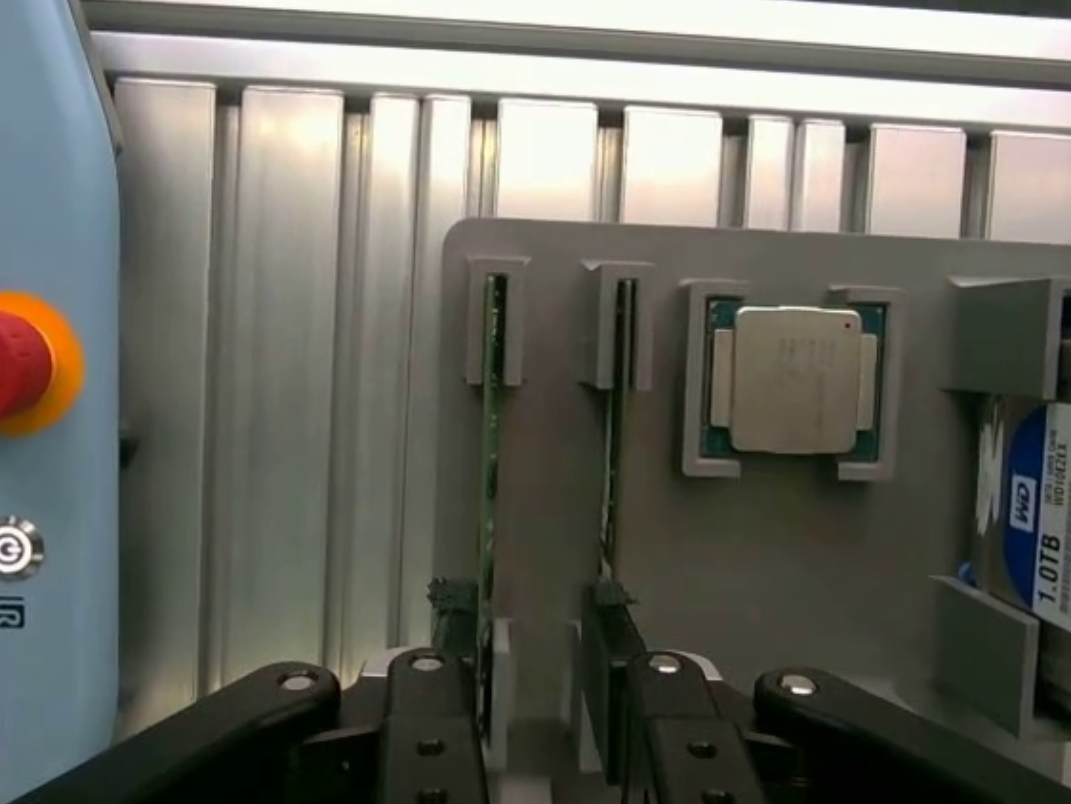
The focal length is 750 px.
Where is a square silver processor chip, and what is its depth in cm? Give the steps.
Location: (795, 395)
Edge pixels: (793, 452), (798, 307)
Apparent size = √((798 - 793)² + (452 - 307)²) = 145 px
Physical size ≈ 4.3 cm
Depth = focal length · physical size / apparent size = 750 · 4.3 / 145 = 22.2 cm
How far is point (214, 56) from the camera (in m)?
0.231
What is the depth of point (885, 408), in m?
0.223
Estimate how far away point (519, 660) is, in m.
0.233
